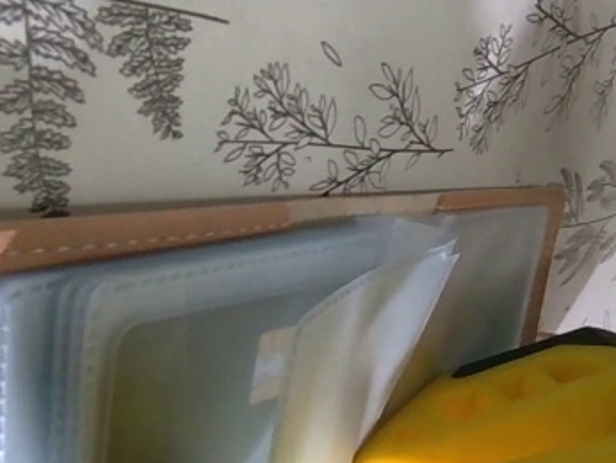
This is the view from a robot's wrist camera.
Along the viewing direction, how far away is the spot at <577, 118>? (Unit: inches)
Around 7.1in

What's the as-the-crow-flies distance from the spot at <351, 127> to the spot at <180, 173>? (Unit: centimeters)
Around 3.5cm

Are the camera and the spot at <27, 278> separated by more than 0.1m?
No

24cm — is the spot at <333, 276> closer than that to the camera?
Yes

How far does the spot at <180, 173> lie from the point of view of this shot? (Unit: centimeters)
Around 9.2cm

